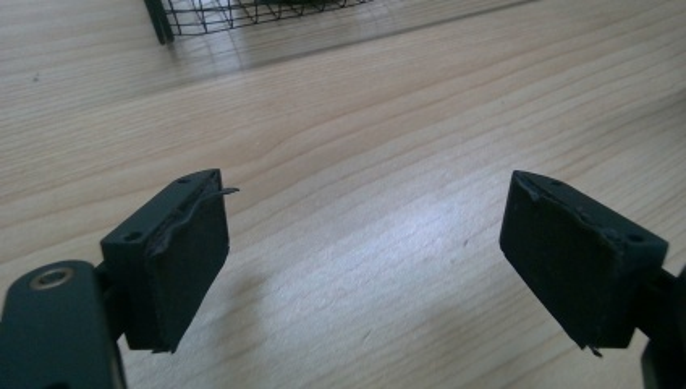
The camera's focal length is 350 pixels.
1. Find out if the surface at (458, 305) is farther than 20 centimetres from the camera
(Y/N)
N
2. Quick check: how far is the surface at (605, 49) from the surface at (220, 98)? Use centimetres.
22.2 centimetres or so.
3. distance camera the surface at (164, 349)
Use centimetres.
7.2 centimetres or so.
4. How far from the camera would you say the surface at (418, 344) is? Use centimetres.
The depth is 11.2 centimetres.
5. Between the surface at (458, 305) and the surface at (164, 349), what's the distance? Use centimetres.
I'd say 9.0 centimetres.
